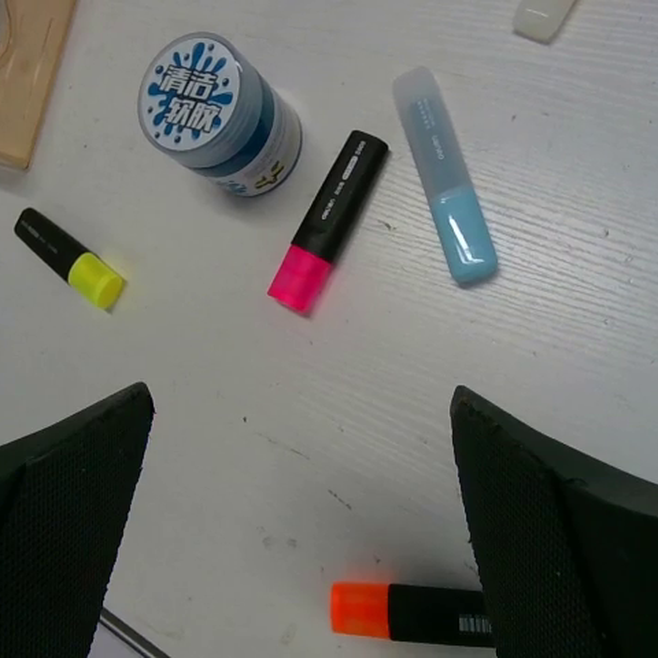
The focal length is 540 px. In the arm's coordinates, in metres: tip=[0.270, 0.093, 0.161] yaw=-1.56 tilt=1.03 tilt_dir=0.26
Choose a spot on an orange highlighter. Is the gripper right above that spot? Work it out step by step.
Orange highlighter: at (411, 610)
Spot straight below the gripper: (412, 393)
Gap right in the image ≈ 0.002 m
Gap up in the image ≈ -0.108 m
Image right, in the arm's axes = (cos(yaw), sin(yaw)) = (cos(-1.56), sin(-1.56)) = (0.011, -1.000)
Image up, in the arm's axes = (-sin(yaw), cos(yaw)) = (1.000, 0.011)
Move = gap right × image right + gap up × image up = 0.002 × (0.011, -1.000) + (-0.108) × (1.000, 0.011) = (-0.108, -0.003) m
Goal = tip + move = (0.270, 0.093) + (-0.108, -0.003) = (0.162, 0.090) m
Length of the move = √((-0.108)² + (-0.003)²) = 0.108 m
Lined up (within 0.02 m)? 0.108 ≥ 0.02, so no
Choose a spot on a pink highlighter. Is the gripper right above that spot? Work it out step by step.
Pink highlighter: at (329, 220)
Spot straight below the gripper: (412, 393)
Gap right in the image ≈ -0.042 m
Gap up in the image ≈ 0.093 m
Image right, in the arm's axes = (cos(yaw), sin(yaw)) = (cos(-1.56), sin(-1.56)) = (0.011, -1.000)
Image up, in the arm's axes = (-sin(yaw), cos(yaw)) = (1.000, 0.011)
Move = gap right × image right + gap up × image up = -0.042 × (0.011, -1.000) + 0.093 × (1.000, 0.011) = (0.093, 0.043) m
Goal = tip + move = (0.270, 0.093) + (0.093, 0.043) = (0.363, 0.136) m
Length of the move = √(0.093² + 0.043²) = 0.102 m
Lined up (within 0.02 m)? 0.102 ≥ 0.02, so no
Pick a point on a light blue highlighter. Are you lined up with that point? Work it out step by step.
Light blue highlighter: at (443, 176)
Spot straight below the gripper: (412, 393)
Gap right in the image ≈ 0.020 m
Gap up in the image ≈ 0.110 m
Image right, in the arm's axes = (cos(yaw), sin(yaw)) = (cos(-1.56), sin(-1.56)) = (0.011, -1.000)
Image up, in the arm's axes = (-sin(yaw), cos(yaw)) = (1.000, 0.011)
Move = gap right × image right + gap up × image up = 0.020 × (0.011, -1.000) + 0.110 × (1.000, 0.011) = (0.110, -0.019) m
Goal = tip + move = (0.270, 0.093) + (0.110, -0.019) = (0.380, 0.074) m
Length of the move = √(0.110² + (-0.019)²) = 0.112 m
Lined up (within 0.02 m)? 0.112 ≥ 0.02, so no
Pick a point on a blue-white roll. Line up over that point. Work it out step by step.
Blue-white roll: at (213, 113)
Spot straight below the gripper: (412, 393)
Gap right in the image ≈ -0.083 m
Gap up in the image ≈ 0.136 m
Image right, in the arm's axes = (cos(yaw), sin(yaw)) = (cos(-1.56), sin(-1.56)) = (0.011, -1.000)
Image up, in the arm's axes = (-sin(yaw), cos(yaw)) = (1.000, 0.011)
Move = gap right × image right + gap up × image up = -0.083 × (0.011, -1.000) + 0.136 × (1.000, 0.011) = (0.135, 0.084) m
Goal = tip + move = (0.270, 0.093) + (0.135, 0.084) = (0.405, 0.177) m
Length of the move = √(0.135² + 0.084²) = 0.159 m
Lined up already (within 0.02 m)? 0.159 ≥ 0.02, so no
